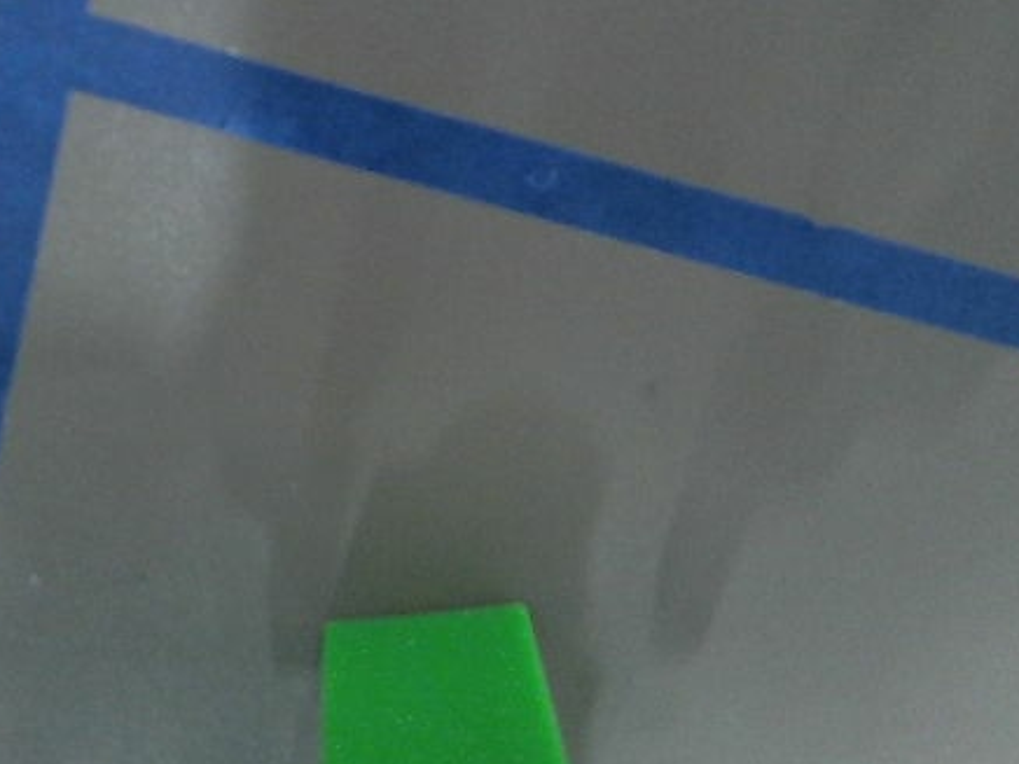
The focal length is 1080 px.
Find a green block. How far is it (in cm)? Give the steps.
Position in the image: (445, 746)
Endpoints: (323, 721), (557, 721)
Size in pixels = 557 - 323 = 234 px
Actual size: about 3.2 cm
Depth = focal length * actual size / size in pixels = 1080 * 3.2 / 234 = 14.8 cm
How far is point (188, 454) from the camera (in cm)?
16.3
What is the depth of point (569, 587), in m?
0.173
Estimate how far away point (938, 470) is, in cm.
16.9
